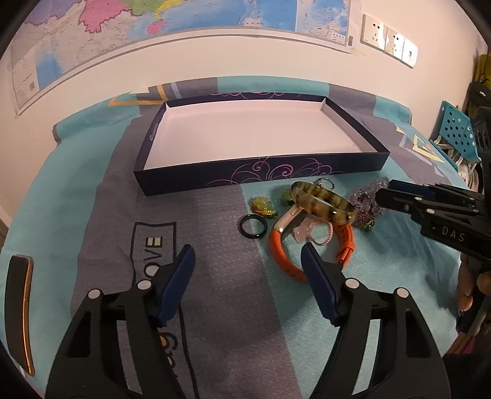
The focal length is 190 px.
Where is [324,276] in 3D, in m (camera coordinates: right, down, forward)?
(0.036, 0.037, 0.078)

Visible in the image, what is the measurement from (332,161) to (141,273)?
0.204m

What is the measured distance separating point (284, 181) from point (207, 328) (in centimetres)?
14.9

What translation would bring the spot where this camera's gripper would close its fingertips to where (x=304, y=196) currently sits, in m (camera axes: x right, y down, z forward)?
(0.041, -0.036, 0.001)

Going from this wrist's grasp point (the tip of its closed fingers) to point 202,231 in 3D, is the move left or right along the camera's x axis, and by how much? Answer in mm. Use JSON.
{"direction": "left", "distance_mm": 36}

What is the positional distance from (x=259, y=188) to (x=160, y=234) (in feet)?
0.329

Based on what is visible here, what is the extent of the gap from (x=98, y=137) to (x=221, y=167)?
11.67 inches

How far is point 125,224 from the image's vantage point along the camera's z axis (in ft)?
0.479

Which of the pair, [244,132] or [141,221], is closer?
[141,221]

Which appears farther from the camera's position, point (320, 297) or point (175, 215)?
point (175, 215)

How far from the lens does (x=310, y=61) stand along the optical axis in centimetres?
32.2

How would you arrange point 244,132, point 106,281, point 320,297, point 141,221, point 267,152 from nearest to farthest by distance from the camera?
1. point 320,297
2. point 106,281
3. point 141,221
4. point 267,152
5. point 244,132

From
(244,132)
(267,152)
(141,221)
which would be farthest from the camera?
(244,132)

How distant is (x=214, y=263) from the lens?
0.131m

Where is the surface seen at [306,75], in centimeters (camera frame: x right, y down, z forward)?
(13.4, -27.7, 34.6)

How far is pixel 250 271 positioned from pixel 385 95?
0.601m

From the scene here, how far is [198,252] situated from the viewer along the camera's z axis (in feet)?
0.445

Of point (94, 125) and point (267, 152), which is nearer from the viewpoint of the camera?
point (267, 152)

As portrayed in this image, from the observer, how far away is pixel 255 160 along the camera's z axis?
0.164 metres

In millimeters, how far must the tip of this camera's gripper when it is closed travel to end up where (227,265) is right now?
20

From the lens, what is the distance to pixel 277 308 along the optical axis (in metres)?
0.110

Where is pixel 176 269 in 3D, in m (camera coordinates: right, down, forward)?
(-0.035, 0.035, 0.084)

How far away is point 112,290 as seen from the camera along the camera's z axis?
10.5cm

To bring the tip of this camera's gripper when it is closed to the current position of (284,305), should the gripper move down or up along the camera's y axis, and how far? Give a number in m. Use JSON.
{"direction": "down", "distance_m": 0.038}

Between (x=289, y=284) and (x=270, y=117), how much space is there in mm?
249

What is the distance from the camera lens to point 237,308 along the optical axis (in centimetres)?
11.0

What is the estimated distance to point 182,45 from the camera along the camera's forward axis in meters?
0.259
